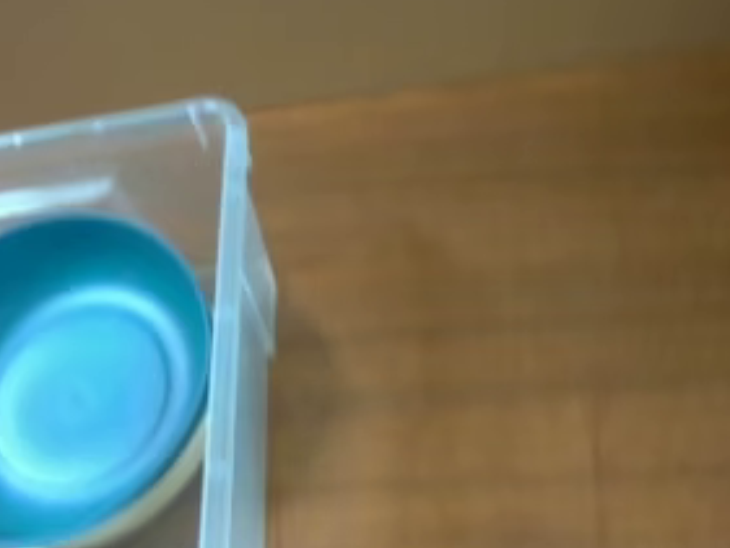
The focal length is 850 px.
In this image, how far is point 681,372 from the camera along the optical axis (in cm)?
47.9

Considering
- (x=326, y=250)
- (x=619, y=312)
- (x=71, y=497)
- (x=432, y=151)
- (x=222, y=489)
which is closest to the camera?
(x=222, y=489)

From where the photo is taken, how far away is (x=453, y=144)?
624mm

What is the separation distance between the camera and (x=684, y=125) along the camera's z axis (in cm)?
59.5

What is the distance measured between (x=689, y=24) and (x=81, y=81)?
456 millimetres

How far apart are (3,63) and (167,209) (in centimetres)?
21.7

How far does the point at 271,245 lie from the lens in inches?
23.56

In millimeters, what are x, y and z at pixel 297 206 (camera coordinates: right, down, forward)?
(-48, -47, 617)

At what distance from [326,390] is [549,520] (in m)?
0.16

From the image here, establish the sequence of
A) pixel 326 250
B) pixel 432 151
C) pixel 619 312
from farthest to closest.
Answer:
pixel 432 151, pixel 326 250, pixel 619 312

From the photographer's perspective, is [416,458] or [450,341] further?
[450,341]

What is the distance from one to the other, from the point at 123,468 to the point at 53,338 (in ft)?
0.35

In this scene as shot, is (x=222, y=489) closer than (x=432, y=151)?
Yes

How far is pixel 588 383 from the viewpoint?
0.49m

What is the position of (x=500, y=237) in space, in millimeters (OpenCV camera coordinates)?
(91, -23, 564)

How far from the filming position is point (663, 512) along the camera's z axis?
431mm

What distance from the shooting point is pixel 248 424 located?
45.2 centimetres

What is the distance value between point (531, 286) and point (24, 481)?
0.33m

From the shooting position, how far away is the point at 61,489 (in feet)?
1.58

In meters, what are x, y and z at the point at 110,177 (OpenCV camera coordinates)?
(-0.154, -0.057, 0.522)

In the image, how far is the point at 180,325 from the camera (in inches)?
19.89

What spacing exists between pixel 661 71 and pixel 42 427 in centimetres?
49.6

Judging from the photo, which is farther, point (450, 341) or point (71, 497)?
point (450, 341)
